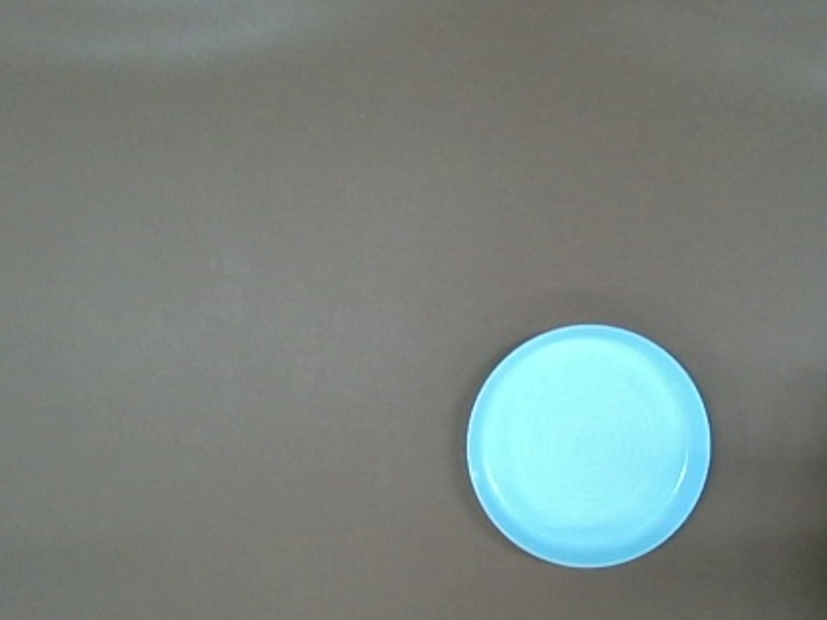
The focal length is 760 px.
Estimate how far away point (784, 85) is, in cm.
58.7
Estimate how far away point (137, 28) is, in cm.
59.3
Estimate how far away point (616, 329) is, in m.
0.575
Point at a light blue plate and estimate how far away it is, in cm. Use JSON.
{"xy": [591, 425], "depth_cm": 59.3}
